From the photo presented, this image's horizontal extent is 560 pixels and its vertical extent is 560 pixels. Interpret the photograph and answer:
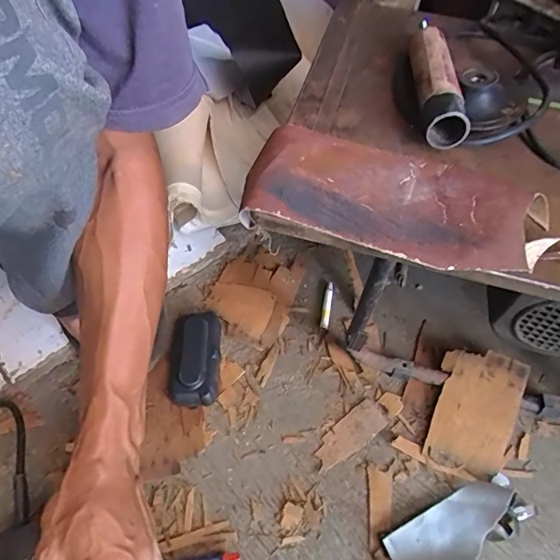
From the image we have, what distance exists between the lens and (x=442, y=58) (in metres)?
0.37

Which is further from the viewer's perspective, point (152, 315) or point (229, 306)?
point (229, 306)

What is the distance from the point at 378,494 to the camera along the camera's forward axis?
0.45 m

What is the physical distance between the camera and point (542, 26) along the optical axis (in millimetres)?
514

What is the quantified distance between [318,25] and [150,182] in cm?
44.2

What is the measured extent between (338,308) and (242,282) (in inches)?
4.96

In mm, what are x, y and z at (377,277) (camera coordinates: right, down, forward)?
(81, -2, 375)

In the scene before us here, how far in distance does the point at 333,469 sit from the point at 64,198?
36.2cm

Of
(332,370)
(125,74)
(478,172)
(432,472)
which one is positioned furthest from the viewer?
(332,370)

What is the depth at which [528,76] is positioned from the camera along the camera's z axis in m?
0.38

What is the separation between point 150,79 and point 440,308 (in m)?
0.44

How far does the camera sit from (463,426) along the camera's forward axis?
0.48 m

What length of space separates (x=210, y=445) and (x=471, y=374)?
0.29 metres

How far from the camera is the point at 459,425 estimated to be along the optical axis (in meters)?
0.48

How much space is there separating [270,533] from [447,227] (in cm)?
32.3

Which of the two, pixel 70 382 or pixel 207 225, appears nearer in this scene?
pixel 70 382

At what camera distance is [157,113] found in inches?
11.43

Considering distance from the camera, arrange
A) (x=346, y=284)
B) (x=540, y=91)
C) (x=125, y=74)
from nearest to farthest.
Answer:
(x=125, y=74), (x=540, y=91), (x=346, y=284)

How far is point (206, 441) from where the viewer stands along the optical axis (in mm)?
460

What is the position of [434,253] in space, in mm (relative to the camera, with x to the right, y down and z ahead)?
(104, -18, 303)

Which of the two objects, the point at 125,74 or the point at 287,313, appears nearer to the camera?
the point at 125,74

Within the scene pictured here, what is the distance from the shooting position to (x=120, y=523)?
1.053 ft

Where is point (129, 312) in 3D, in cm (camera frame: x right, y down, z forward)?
(-11.8, 2.5, 35.1)
